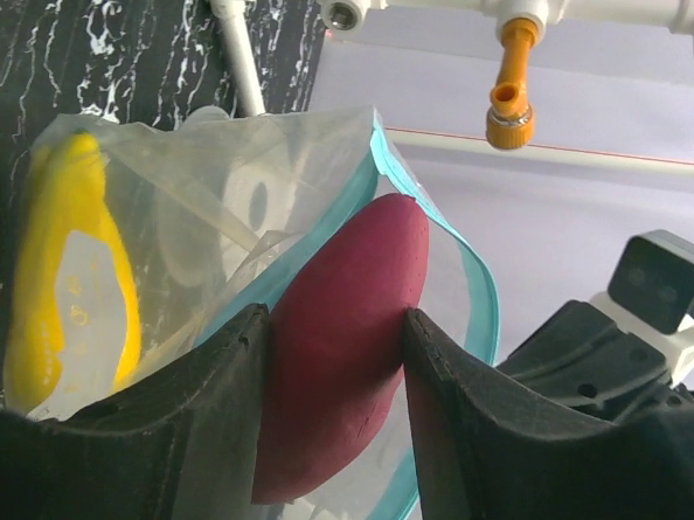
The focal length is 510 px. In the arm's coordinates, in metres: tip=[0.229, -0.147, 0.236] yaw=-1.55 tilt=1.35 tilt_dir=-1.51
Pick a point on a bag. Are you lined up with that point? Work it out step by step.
Bag: pixel (159, 240)
Where the gripper would land if lowered vertically: left of the image
Offset right in the image ≈ 0.056 m
Offset up in the image ≈ -0.047 m
Image right, in the arm's axes = (cos(yaw), sin(yaw)) = (cos(-1.55), sin(-1.55)) = (0.021, -1.000)
Image up, in the arm's axes = (-sin(yaw), cos(yaw)) = (1.000, 0.021)
Move = offset right · image right + offset up · image up = 0.056 · (0.021, -1.000) + (-0.047) · (1.000, 0.021) = (-0.046, -0.057) m
Goal = tip + move = (0.229, -0.147) + (-0.046, -0.057) = (0.183, -0.204) m
Length of the move = √((-0.046)² + (-0.057)²) = 0.073 m
Lined up (within 0.02 m)? 0.073 ≥ 0.02, so no
